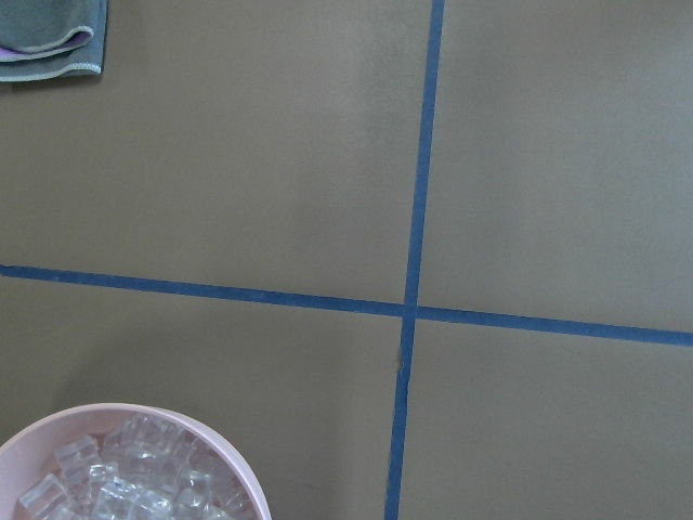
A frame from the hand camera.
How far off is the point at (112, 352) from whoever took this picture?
401 millimeters
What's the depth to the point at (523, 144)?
404 millimeters
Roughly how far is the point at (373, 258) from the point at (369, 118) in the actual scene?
117 millimeters
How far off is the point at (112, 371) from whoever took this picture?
399 millimeters
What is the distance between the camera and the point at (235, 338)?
397 millimeters
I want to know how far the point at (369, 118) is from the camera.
415 millimeters
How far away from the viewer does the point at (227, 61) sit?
429 millimeters
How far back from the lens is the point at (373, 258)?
399 millimeters
